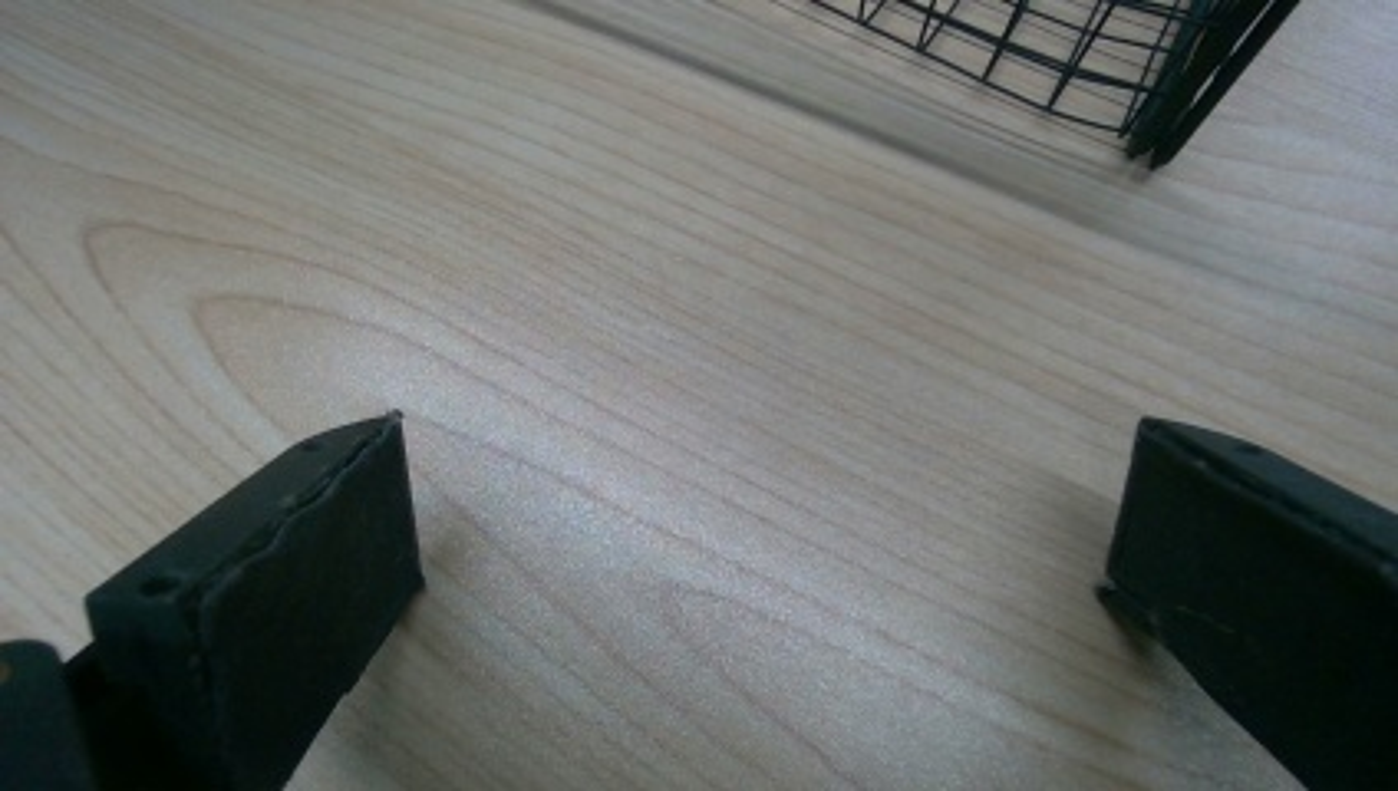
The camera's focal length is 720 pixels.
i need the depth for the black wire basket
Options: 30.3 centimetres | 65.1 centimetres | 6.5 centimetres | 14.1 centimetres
14.1 centimetres
